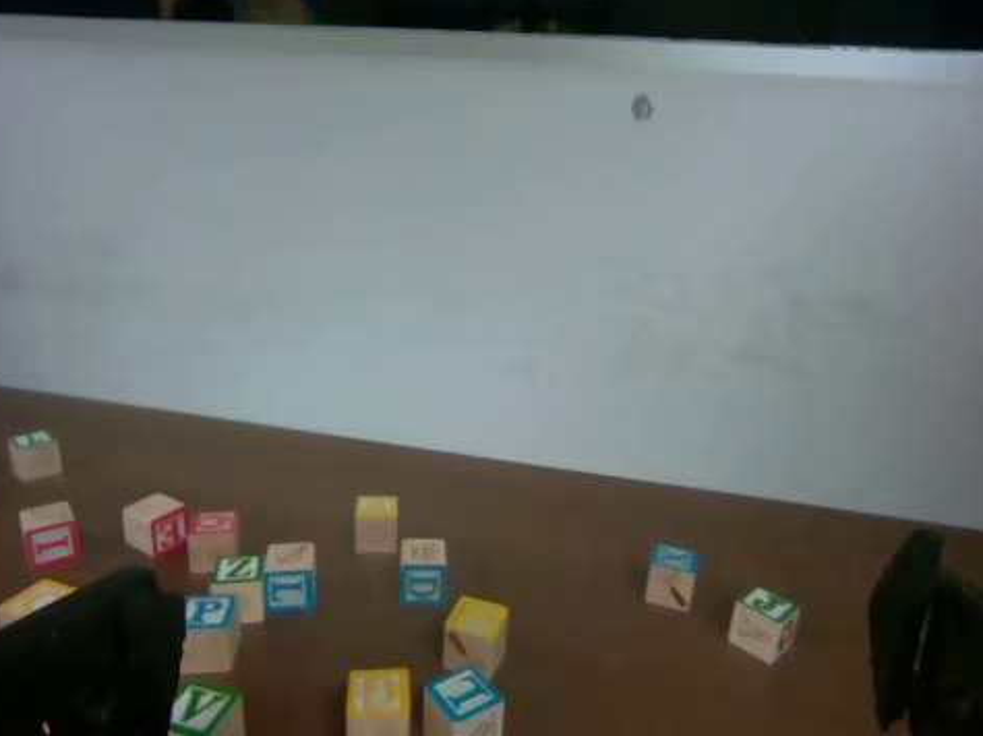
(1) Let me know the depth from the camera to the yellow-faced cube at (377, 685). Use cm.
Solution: approximately 33.8 cm
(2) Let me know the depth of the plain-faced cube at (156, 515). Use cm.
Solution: approximately 47.3 cm
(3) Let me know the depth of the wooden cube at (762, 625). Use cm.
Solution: approximately 41.9 cm
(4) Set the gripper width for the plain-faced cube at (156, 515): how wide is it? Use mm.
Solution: approximately 42 mm
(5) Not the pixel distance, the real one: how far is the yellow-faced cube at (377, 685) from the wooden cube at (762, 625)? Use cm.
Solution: approximately 24.1 cm
